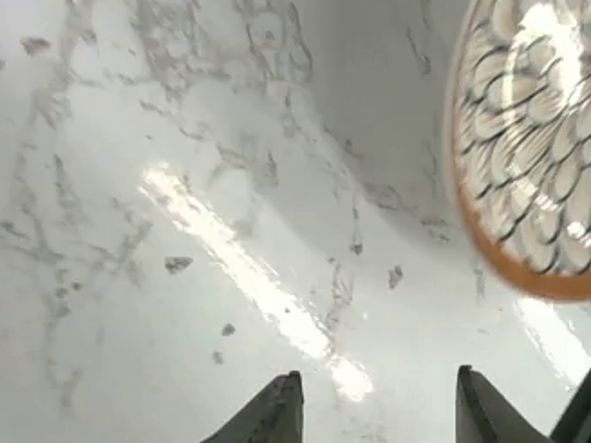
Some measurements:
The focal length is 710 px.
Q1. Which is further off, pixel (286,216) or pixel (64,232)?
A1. pixel (286,216)

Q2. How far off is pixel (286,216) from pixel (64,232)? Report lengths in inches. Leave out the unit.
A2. 3.5

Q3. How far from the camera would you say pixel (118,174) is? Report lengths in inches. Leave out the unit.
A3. 10.8

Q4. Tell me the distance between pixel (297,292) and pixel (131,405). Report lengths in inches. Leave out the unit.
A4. 3.2

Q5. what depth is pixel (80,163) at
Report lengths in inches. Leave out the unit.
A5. 10.6

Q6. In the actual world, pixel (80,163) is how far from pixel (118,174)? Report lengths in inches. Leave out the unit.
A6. 0.5

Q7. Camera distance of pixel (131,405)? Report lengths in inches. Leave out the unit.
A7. 10.6

